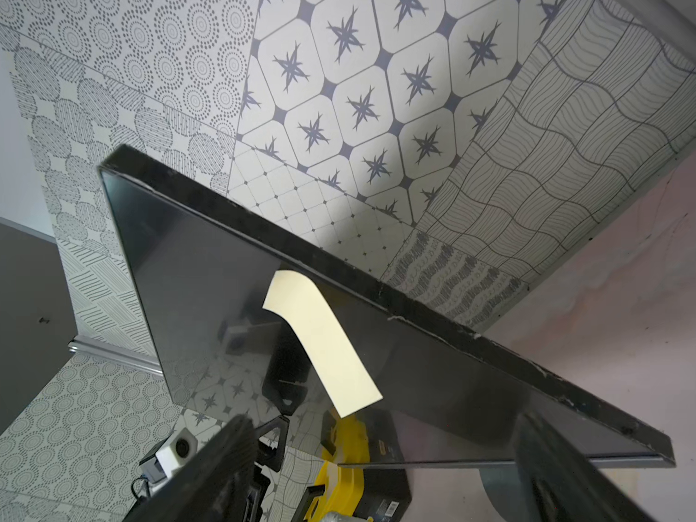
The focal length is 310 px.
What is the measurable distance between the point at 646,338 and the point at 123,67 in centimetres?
81.0

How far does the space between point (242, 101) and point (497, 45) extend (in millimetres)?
372

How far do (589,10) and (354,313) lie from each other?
17.94 inches

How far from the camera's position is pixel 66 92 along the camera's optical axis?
531mm

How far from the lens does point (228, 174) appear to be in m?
0.57

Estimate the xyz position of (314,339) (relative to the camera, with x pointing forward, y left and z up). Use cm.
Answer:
(16.9, 1.7, -3.9)

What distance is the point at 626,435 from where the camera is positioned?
181mm

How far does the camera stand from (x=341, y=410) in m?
0.17

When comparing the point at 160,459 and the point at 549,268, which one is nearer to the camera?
the point at 160,459

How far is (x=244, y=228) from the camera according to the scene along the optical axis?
0.14m

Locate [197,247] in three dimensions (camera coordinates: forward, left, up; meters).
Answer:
(0.161, 0.073, 0.007)

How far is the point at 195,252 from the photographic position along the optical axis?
0.17 m

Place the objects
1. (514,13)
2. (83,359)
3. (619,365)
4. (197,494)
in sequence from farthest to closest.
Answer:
1. (83,359)
2. (619,365)
3. (514,13)
4. (197,494)

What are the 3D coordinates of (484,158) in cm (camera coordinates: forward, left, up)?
(46.9, -21.9, 15.2)

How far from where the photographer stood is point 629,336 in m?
0.38

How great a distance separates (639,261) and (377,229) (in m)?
0.41

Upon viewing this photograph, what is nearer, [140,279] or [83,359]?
[140,279]

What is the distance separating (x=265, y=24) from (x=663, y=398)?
2.149ft

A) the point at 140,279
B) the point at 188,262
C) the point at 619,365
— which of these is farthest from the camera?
the point at 619,365

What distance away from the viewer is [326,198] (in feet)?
1.86

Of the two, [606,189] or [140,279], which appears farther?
[606,189]

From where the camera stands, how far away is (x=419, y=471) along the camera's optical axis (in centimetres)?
74.0

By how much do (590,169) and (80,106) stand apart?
2.693 feet
